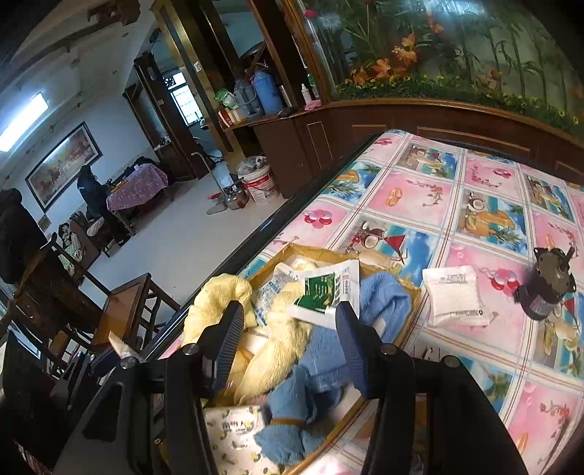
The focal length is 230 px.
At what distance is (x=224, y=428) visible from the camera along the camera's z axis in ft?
0.43

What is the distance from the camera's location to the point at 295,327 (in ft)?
0.63

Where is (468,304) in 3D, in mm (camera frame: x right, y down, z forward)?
(183, 58, 171)

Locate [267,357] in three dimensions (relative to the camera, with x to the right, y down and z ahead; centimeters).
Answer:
(-1.9, 9.7, 18.3)

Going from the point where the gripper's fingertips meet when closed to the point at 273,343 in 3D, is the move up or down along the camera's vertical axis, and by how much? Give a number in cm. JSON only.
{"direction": "down", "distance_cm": 5.0}

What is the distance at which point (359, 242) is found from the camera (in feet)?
0.99

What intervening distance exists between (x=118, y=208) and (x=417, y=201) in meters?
3.50

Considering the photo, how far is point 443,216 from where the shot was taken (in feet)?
0.91

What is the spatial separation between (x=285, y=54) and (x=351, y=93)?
0.54 metres

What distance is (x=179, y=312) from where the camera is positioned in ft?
1.04

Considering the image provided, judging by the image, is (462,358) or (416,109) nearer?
(462,358)

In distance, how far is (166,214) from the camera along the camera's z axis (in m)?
2.80

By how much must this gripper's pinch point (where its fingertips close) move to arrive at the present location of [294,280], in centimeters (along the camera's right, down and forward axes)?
(0.5, 0.4, 14.2)

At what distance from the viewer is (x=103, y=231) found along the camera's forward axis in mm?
2789

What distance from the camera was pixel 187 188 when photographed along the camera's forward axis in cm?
324.8

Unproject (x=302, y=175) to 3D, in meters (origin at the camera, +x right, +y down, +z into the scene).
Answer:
(0.092, -0.527, 1.588)

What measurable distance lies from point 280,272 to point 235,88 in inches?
66.08

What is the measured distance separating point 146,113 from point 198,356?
5.04 m

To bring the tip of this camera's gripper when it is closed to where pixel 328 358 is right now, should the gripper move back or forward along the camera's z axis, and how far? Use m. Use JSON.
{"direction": "forward", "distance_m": 0.036}

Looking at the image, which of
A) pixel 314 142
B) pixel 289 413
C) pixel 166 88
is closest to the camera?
pixel 289 413

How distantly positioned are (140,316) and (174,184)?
357.1 cm

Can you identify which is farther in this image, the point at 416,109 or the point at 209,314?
the point at 416,109

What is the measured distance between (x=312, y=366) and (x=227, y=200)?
2.10 m

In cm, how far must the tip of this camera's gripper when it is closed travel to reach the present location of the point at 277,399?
8.7

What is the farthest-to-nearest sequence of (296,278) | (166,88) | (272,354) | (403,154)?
(166,88), (403,154), (296,278), (272,354)

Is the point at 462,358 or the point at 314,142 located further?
the point at 314,142

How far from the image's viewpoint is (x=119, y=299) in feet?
2.93
